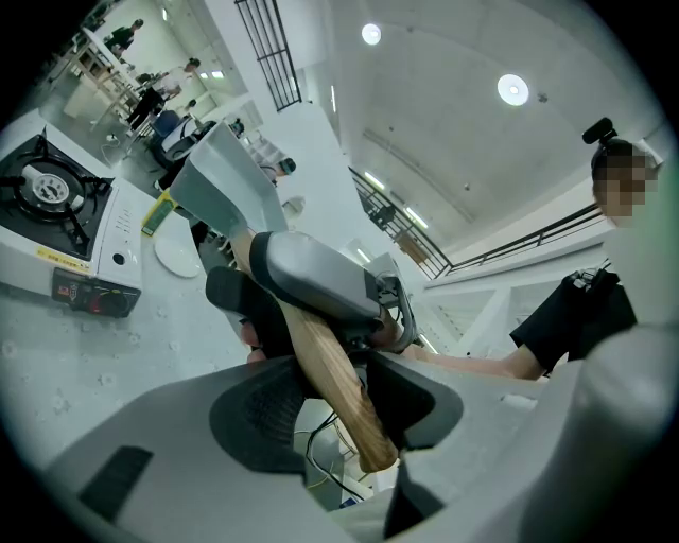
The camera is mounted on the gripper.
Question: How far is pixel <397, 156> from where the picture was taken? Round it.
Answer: Close to 514 centimetres.

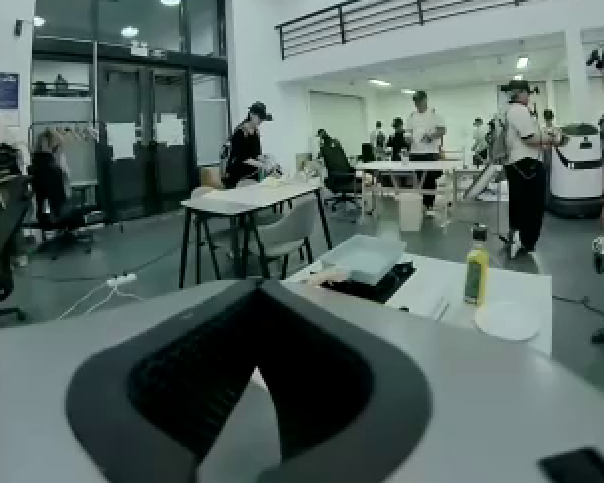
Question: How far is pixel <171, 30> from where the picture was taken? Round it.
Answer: Close to 419 centimetres.

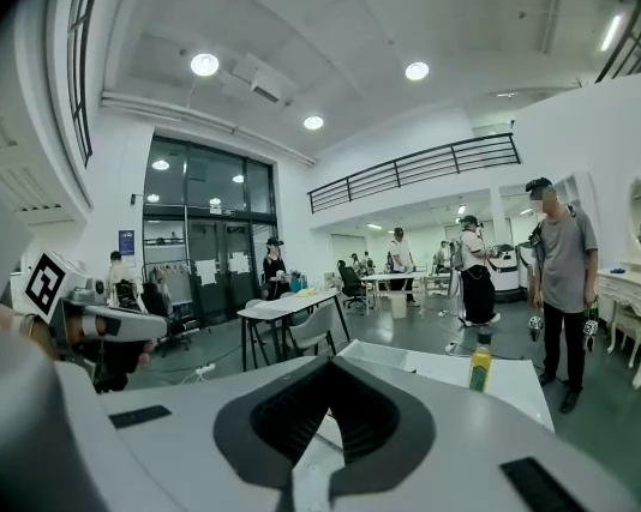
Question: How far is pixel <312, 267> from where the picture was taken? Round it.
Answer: Close to 634 centimetres.

